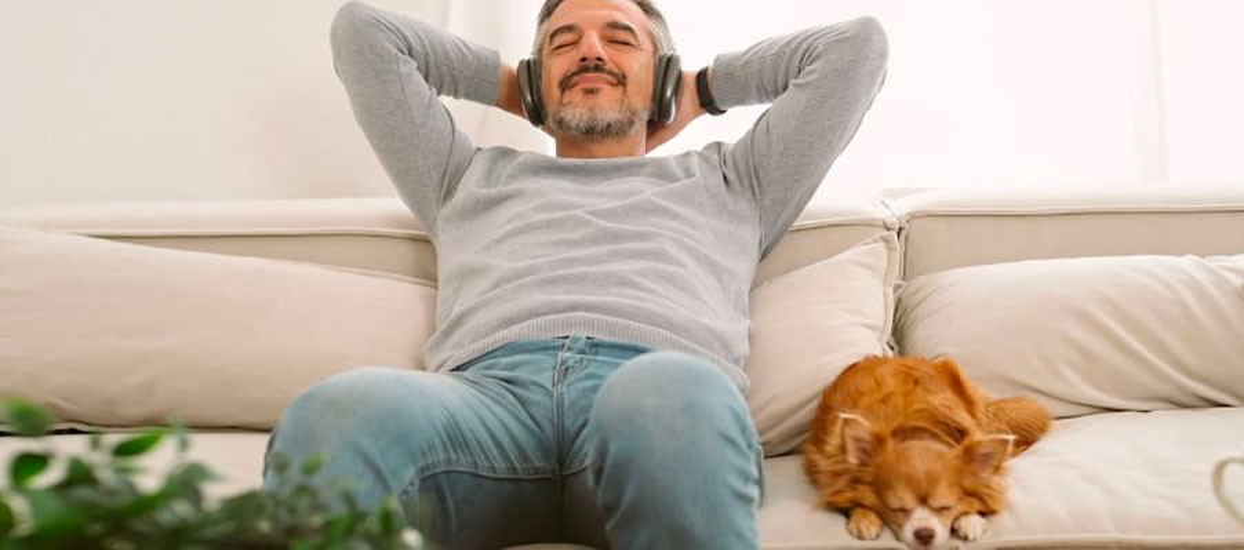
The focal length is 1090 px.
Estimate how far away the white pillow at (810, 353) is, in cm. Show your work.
Opposite edges: (891, 233), (766, 455)
Actual span ≈ 40.0 cm
Span in pixels = √((891 - 766)² + (455 - 233)²) = 255 px
Depth = focal length · actual span / span in pixels = 1090 · 40.0 / 255 = 171.0 cm
